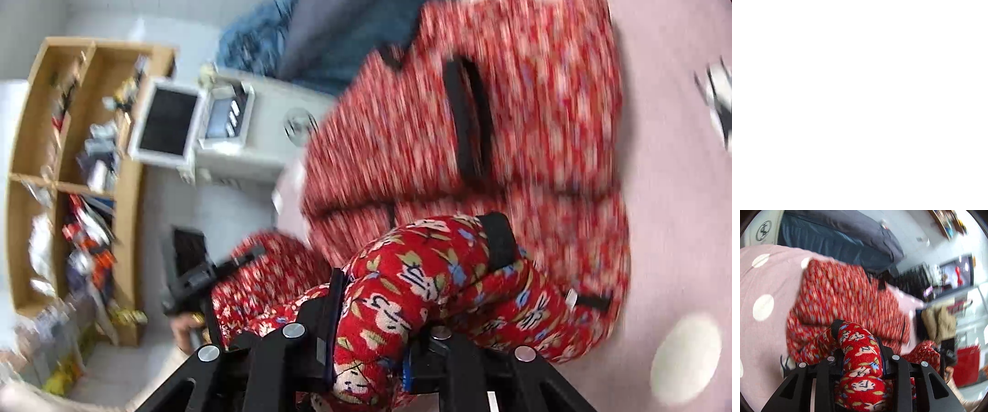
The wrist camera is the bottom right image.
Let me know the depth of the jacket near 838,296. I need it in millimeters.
237

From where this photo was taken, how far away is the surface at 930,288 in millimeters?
1110

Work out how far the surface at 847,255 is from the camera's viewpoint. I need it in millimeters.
817

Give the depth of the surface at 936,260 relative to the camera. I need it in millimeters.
1154

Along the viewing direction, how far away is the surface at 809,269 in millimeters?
214

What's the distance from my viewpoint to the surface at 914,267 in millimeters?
1361

